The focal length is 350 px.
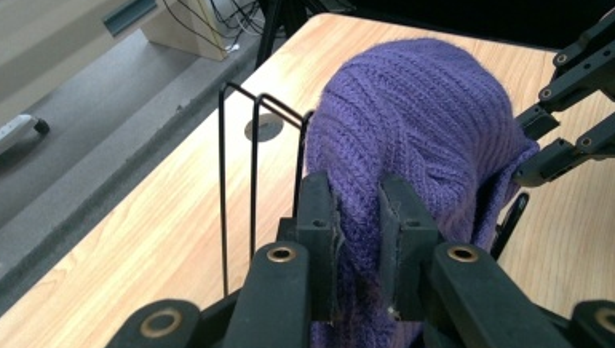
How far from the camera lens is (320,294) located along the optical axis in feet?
0.256

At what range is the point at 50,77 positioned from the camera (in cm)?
110.0

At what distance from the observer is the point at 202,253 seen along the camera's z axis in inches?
13.27

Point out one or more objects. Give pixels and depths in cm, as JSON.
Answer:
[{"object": "knit", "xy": [417, 109], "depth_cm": 10.3}]

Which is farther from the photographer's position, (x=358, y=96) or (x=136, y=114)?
(x=136, y=114)

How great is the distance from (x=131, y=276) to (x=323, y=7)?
126.0cm

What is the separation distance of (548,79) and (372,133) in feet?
1.290

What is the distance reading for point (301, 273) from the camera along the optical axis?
0.064m

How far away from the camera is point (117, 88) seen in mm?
1616

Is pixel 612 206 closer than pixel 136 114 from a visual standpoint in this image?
Yes

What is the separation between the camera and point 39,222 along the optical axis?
3.966 feet

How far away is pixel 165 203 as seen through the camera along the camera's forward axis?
38.4cm

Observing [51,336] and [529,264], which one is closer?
[529,264]

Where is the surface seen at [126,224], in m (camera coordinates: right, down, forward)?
(-0.194, 0.054, 0.376)

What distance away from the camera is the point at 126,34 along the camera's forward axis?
4.059 feet

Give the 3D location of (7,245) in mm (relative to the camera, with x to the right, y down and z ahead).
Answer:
(-1005, 239, 1175)

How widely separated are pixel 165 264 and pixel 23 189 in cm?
135.8

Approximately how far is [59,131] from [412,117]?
5.830ft
